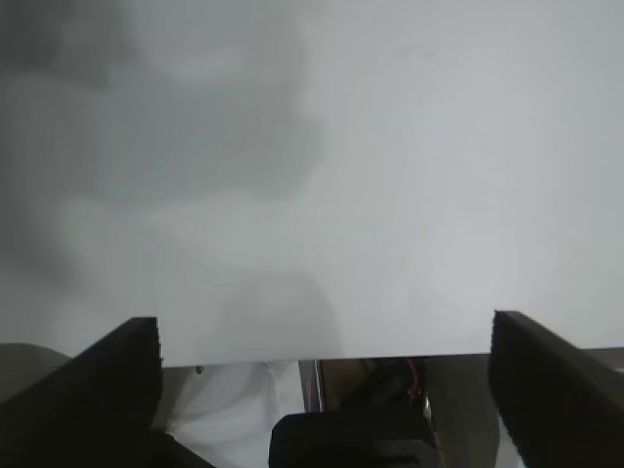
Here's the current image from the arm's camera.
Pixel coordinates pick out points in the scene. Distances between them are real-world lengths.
d(the spot at pixel (322, 138), the spot at pixel (156, 292))	13.4 cm
lens-to-spot at pixel (386, 425) distance	30.3 cm
the spot at pixel (132, 48) camera distance	25.2 cm
the spot at pixel (156, 292) distance from viewpoint	29.8 cm
